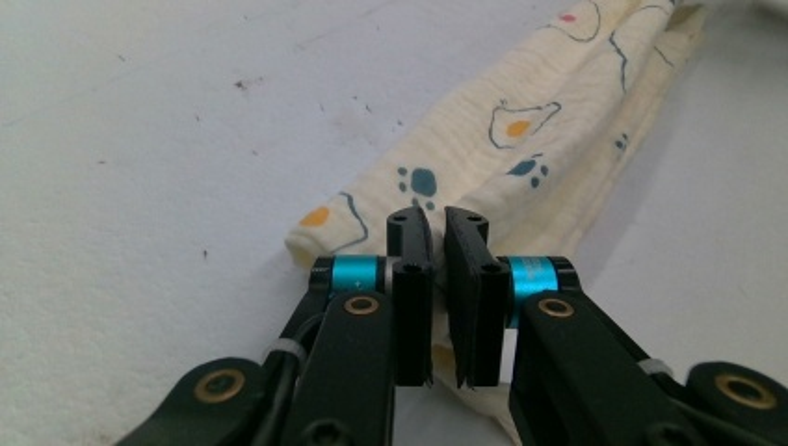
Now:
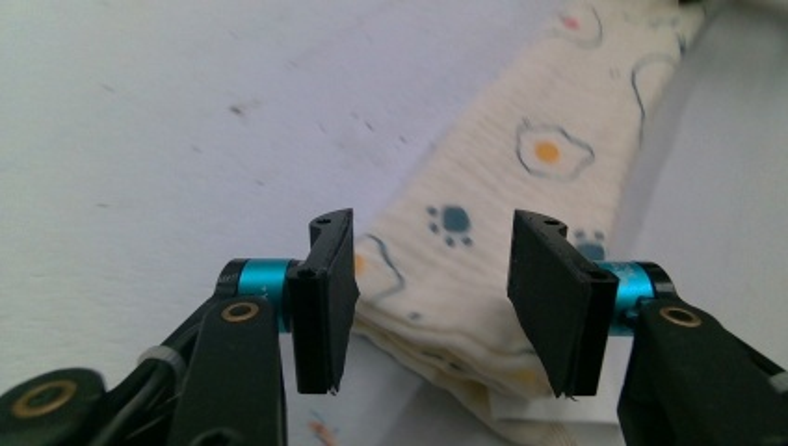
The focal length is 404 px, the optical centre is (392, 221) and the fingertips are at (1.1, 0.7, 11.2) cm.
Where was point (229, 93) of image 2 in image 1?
[236, 70]
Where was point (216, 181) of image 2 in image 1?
[213, 148]
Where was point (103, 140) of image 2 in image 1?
[110, 103]
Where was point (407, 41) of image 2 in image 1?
[414, 33]
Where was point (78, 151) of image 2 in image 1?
[86, 112]
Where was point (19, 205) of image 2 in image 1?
[24, 156]
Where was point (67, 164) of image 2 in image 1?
[74, 123]
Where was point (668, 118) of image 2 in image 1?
[669, 116]
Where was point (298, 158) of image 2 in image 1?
[294, 133]
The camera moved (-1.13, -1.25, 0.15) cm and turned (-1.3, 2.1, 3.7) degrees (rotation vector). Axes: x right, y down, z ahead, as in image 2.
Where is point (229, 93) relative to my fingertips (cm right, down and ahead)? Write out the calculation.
Same point in image 1: (236, 70)
Lens distortion: small
Without the rotation = (236, 70) rotated by (1.3, -2.1, -3.7) degrees = (207, 68)
Parallax in y = 68 − 93 = -25 px
Pixels from centre = 68 − 221 = -153 px
Depth = (focal length × move down − pixels from centre × move ahead) ÷ parallax = (404 × (-1.25) − (-153) × 0.15) ÷ (-25) = (-505 − (-22.95)) ÷ (-25) = -482.05 ÷ (-25) = 19.3 cm
Right of the camera = (x − centre x) × depth ÷ focal length = (229 − 392) × 19.3 ÷ 404 = -7.8 cm
Down from the camera = (y − centre y) × depth ÷ focal length = (93 − 221) × 19.3 ÷ 404 = -6.1 cm
From the fingertips = (right, down, depth) − fingertips = (-7.8, -6.1, 19.3) − (1.1, 0.7, 11.2) = (-8.9, -6.8, 8.1) cm
Between the fingers? no
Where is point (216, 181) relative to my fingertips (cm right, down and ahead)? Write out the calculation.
Same point in image 1: (213, 148)
Lens distortion: small
Without the rotation = (213, 148) rotated by (1.3, -2.1, -3.7) degrees = (189, 150)
Parallax in y = 150 − 181 = -31 px
Pixels from centre = 150 − 221 = -71 px
Depth = (focal length × move down − pixels from centre × move ahead) ÷ parallax = (404 × (-1.25) − (-71) × 0.15) ÷ (-31) = (-505 − (-10.65)) ÷ (-31) = -494.35 ÷ (-31) = 15.9 cm
Right of the camera = (x − centre x) × depth ÷ focal length = (216 − 392) × 15.9 ÷ 404 = -6.9 cm
Down from the camera = (y − centre y) × depth ÷ focal length = (181 − 221) × 15.9 ÷ 404 = -1.6 cm
From the fingertips = (right, down, depth) − fingertips = (-6.9, -1.6, 15.9) − (1.1, 0.7, 11.2) = (-8.0, -2.3, 4.7) cm
Between the fingers? no
